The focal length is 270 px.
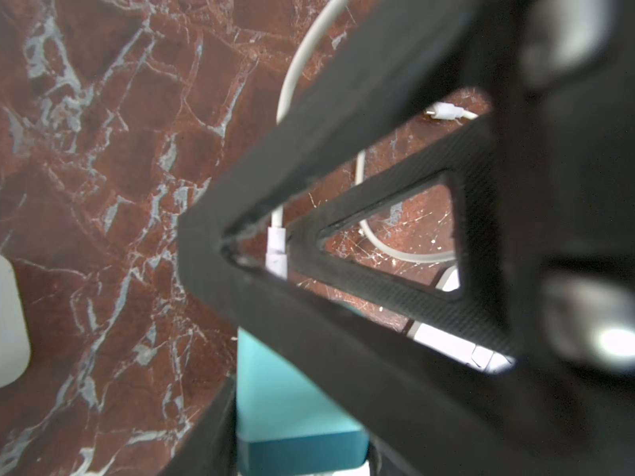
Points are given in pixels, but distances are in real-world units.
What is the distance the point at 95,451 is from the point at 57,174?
10.9 cm

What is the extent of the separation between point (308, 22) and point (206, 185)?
0.112 metres

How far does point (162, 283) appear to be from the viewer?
0.117 m

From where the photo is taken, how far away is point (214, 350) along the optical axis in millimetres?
120

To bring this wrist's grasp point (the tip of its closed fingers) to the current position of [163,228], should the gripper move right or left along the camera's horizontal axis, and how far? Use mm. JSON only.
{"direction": "left", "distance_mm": 67}

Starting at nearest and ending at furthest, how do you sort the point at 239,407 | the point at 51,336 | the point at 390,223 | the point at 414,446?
1. the point at 414,446
2. the point at 239,407
3. the point at 51,336
4. the point at 390,223

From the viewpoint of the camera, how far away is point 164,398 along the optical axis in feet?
0.367

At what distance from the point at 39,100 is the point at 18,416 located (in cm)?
12.2

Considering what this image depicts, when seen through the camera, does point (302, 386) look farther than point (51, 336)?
No

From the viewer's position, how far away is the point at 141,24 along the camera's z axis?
12.9 centimetres

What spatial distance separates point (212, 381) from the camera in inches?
4.66

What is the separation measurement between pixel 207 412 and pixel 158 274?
6.7 cm

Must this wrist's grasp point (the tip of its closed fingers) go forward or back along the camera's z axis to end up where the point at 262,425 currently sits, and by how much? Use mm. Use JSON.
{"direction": "back", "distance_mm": 21}

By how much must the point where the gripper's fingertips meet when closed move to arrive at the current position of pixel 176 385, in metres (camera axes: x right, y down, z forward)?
(-0.057, 0.011, 0.019)

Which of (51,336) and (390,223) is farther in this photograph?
(390,223)

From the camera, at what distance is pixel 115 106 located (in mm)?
121

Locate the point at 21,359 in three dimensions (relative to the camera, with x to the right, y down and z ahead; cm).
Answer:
(-11.3, 4.3, 9.6)

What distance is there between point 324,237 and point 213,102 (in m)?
0.093

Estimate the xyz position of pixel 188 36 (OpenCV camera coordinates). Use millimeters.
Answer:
(-68, -99, 136)

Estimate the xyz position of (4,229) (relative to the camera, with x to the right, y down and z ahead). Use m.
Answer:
(-0.128, -0.003, 0.102)

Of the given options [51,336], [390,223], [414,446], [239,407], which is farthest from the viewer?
[390,223]

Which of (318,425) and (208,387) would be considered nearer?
(318,425)

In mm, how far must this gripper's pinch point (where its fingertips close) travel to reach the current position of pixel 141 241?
92

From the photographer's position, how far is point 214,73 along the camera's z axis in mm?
137

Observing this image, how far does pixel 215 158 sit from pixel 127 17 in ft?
0.257

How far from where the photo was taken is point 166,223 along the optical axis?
12.1 cm

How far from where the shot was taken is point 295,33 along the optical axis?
0.509 feet
